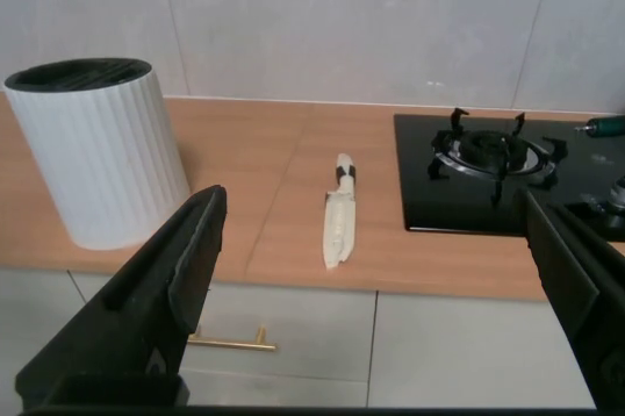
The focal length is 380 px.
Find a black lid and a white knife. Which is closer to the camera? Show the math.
Black lid: at (81, 73), depth ≈ 42.5 cm
White knife: at (339, 226), depth ≈ 49.4 cm
Depths: 42.5 < 49.4
Closer: black lid
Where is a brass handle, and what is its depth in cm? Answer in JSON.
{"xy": [257, 345], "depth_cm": 51.1}
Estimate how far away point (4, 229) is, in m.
0.50
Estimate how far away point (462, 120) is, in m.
0.79
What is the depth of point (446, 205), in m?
0.55
